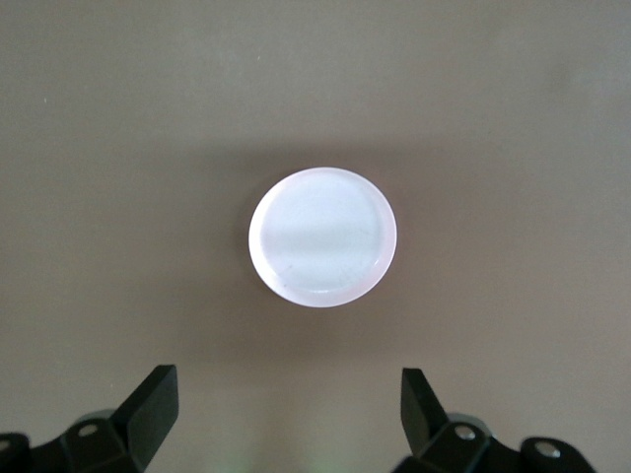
Q1. Lateral shift needed to align the end effector with the pink plate located at (322,237) in centimeters? A rough figure will do. Tell me briefly.
A1. About 2 centimetres right, I think.

Q2. Does the TCP fall short of the pink plate located at (322,237) after 10 centimetres along its heading?
A2. yes

Q3. Based on the wrist camera image, which vertical direction must the end effector shift to point directly at the pink plate located at (322,237)? Answer in a sentence.
A3. Camera frame says up.

